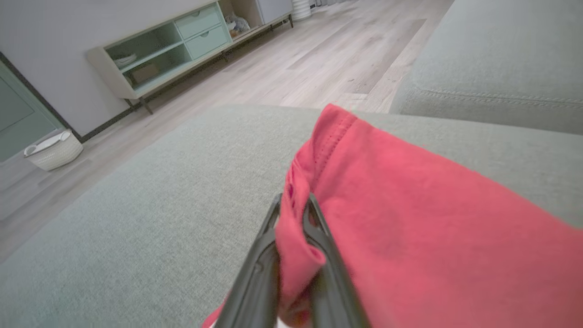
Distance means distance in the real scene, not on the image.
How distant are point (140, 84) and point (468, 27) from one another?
6.641 feet

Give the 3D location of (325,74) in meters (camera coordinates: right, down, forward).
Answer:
(0.201, -0.649, 1.345)

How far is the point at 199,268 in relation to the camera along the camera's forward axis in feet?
0.548

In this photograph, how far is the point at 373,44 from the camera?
1501 millimetres

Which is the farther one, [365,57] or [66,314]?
[365,57]

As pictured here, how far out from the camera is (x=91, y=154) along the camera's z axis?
1.474 m

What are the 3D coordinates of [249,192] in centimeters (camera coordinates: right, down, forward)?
(-4.0, 0.9, 21.2)

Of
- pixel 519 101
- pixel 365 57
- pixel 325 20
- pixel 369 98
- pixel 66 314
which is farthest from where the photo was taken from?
pixel 325 20

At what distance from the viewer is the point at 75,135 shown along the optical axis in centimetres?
164.1

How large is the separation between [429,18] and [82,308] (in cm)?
228.0

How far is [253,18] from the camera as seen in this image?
2201 mm

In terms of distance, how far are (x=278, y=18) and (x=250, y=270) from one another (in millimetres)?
2839

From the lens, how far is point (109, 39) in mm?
1597

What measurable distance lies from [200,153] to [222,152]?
3.9 cm

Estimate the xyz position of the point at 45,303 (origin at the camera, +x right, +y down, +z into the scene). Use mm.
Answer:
(-227, 112, 193)

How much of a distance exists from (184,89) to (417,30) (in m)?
1.850

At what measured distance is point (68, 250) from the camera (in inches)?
9.28

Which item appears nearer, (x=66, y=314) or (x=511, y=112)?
(x=66, y=314)

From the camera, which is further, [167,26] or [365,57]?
[167,26]

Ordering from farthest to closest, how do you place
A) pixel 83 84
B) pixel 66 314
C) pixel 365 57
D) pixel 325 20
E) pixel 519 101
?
pixel 325 20
pixel 83 84
pixel 365 57
pixel 519 101
pixel 66 314

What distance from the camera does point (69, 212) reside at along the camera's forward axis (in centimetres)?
30.4

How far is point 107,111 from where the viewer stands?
5.748 ft

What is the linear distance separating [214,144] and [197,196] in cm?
10.4
